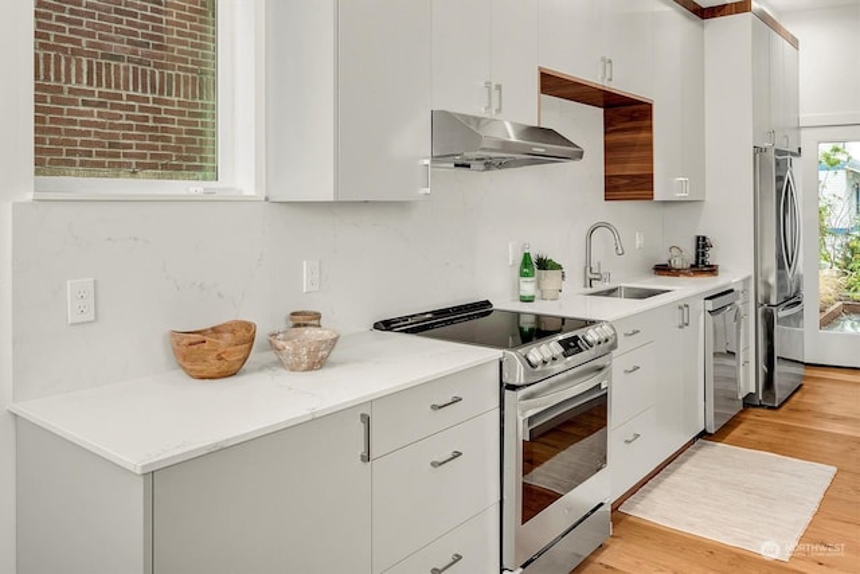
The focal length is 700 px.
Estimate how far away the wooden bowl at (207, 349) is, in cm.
192.4
